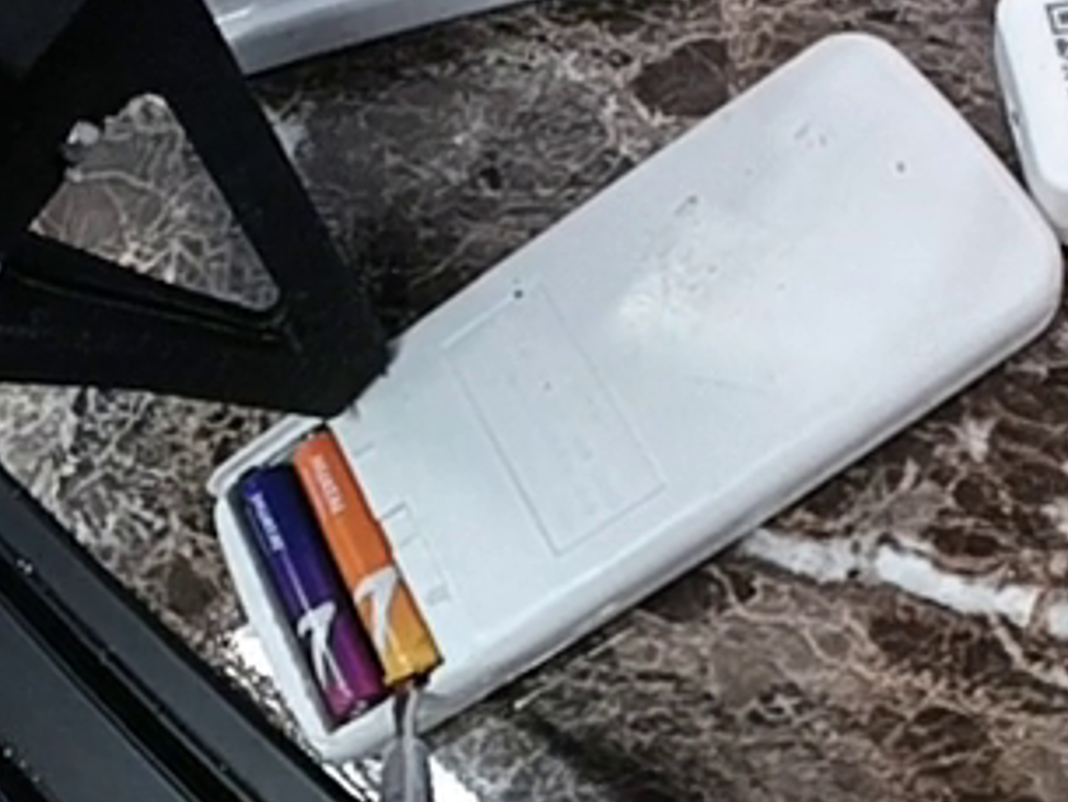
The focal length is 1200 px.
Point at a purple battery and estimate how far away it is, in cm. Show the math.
Location: (281, 523)
Edges: (259, 474), (364, 711)
Size in pixels = sqrt((364 - 259)**2 + (711 - 474)**2) = 259 px
Physical size ~ 4.1 cm
Depth = focal length * physical size / size in pixels = 1200 * 4.1 / 259 = 19.0 cm
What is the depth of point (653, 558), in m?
0.16
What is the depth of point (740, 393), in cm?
15.6
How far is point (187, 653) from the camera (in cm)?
20.9
